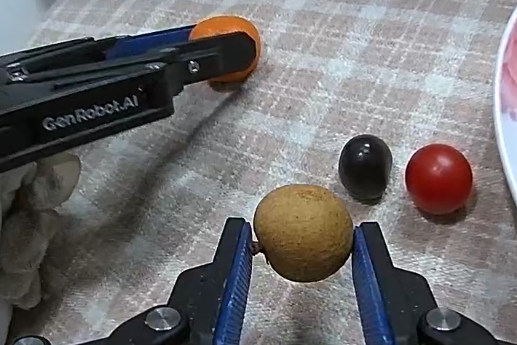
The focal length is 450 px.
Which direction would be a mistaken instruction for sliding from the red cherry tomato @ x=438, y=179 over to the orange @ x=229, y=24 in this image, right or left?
right
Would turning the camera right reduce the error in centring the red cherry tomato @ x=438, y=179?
yes
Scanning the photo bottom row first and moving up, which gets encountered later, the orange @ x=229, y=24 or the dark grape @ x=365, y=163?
the orange
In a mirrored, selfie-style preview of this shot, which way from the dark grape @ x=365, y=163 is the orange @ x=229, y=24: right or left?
right
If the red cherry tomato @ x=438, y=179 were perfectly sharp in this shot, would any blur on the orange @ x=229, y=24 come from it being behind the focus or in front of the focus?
behind the focus
